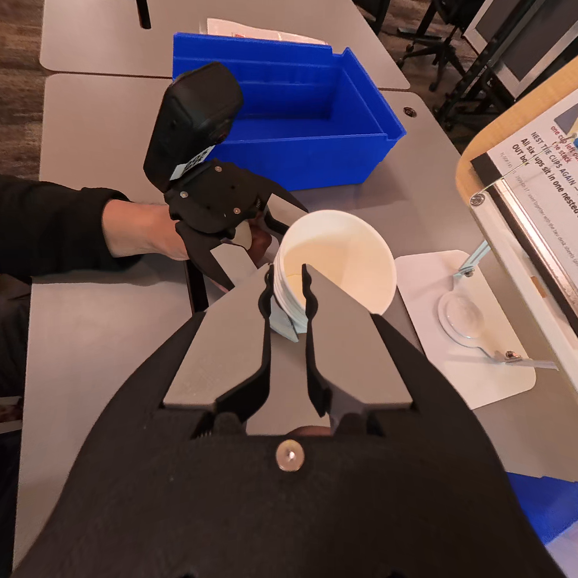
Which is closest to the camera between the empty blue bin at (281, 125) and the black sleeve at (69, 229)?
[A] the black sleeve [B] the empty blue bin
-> A
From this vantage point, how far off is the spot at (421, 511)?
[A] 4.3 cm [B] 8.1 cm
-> A
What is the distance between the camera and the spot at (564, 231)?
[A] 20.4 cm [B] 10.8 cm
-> A
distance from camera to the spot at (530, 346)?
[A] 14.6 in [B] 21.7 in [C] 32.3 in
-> A
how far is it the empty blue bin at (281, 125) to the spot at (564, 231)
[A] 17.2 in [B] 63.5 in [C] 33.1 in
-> A
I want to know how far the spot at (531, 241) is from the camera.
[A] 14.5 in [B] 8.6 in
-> B
